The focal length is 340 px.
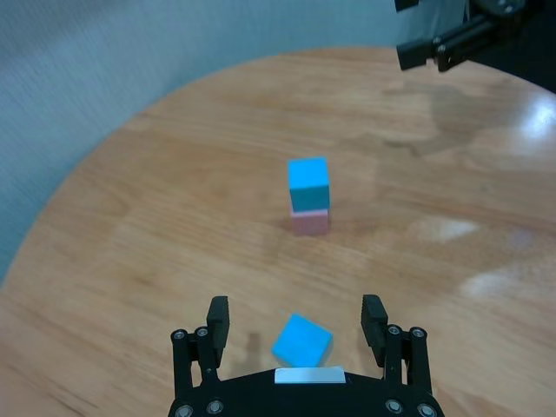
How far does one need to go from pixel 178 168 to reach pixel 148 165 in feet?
0.13

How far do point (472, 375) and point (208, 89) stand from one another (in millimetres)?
421

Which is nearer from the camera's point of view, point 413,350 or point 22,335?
point 413,350

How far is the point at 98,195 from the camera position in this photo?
0.37 metres

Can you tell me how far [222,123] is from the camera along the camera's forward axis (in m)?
0.41

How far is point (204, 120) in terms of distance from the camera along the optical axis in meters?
0.42

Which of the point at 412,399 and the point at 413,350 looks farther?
the point at 413,350

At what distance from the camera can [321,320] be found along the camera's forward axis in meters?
0.25

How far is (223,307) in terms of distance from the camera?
161 mm

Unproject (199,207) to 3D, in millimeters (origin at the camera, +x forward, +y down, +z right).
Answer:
(338, -5, -74)

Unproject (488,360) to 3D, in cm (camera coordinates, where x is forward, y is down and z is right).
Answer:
(22.1, 9.7, 14.1)

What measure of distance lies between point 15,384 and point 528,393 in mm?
361

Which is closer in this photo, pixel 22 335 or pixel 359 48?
pixel 22 335

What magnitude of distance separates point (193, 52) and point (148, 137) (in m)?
0.15

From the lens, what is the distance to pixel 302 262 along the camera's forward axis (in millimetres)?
285

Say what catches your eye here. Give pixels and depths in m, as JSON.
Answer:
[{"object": "loose blue block", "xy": [301, 341], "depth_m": 0.217}]

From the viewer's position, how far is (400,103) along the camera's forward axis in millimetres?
381

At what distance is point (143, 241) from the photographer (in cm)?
32.5
